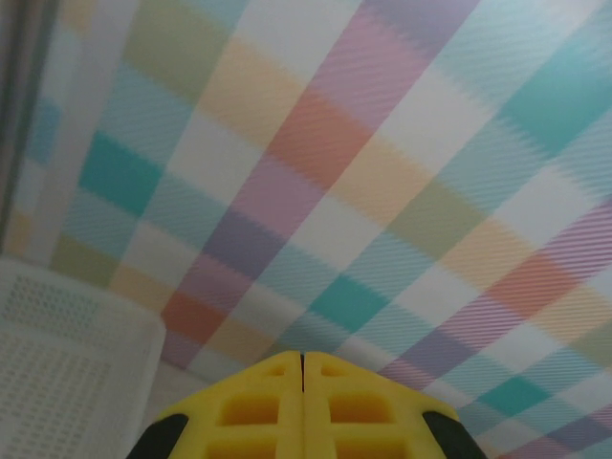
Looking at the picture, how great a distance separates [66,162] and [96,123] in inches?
2.81

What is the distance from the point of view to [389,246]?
484 mm

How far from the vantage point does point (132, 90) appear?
40.6cm

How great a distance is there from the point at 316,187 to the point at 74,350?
450 mm

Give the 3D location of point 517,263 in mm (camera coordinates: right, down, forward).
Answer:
(281, 42, 482)

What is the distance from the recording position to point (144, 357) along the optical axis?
1.765 feet

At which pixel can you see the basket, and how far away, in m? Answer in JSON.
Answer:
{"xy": [67, 363], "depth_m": 0.552}

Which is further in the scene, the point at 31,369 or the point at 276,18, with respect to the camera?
the point at 31,369

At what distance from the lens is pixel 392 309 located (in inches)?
21.38

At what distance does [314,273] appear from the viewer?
0.519 meters

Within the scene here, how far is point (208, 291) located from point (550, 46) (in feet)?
1.626

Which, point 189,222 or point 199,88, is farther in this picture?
point 189,222

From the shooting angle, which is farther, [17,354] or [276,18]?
[17,354]

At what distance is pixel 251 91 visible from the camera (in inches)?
15.54

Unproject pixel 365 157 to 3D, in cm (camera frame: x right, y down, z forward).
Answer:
(7.3, -8.2, 42.2)

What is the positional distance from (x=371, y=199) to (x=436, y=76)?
15.0 centimetres

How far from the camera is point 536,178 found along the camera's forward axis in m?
0.417

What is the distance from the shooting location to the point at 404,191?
17.37 inches
